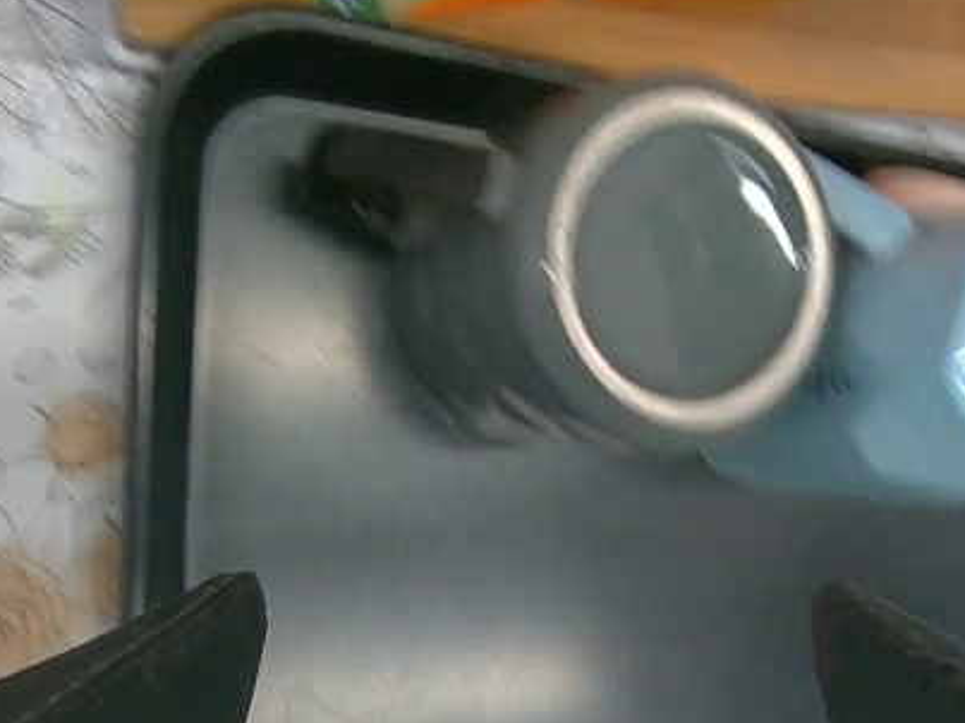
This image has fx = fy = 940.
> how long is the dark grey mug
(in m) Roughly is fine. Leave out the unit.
0.12
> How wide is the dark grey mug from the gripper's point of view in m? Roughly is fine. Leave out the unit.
0.07
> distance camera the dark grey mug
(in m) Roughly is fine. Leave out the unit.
0.20
